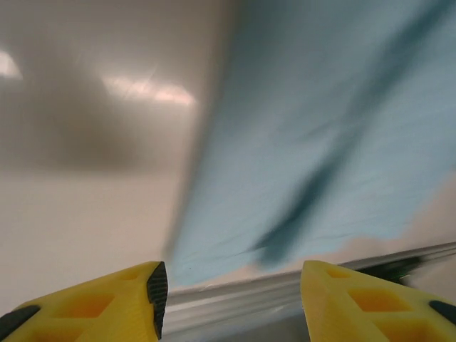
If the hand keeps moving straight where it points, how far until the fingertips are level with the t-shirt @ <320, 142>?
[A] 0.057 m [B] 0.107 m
A
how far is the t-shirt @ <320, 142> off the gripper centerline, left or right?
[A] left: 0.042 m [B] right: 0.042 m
B
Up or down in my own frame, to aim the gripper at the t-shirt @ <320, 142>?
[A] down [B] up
B
